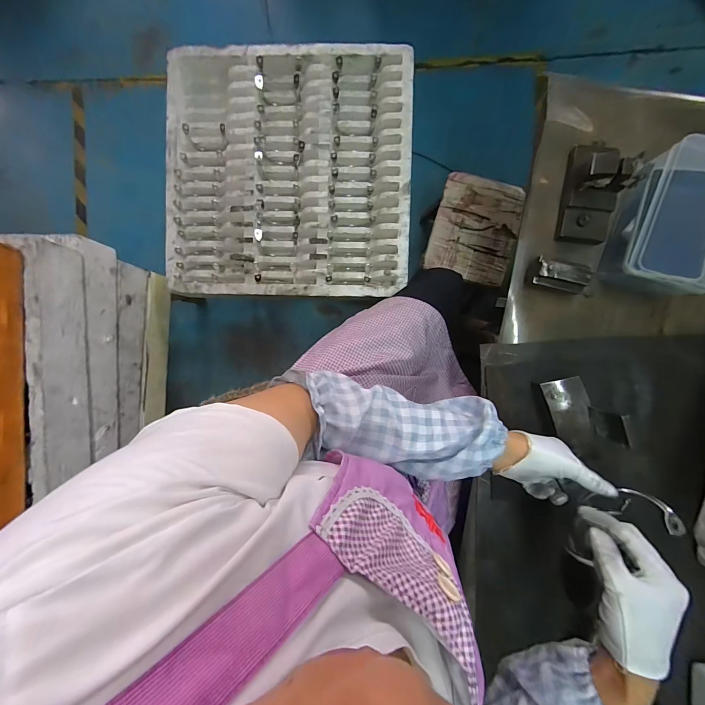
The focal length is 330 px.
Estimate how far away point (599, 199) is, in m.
0.413
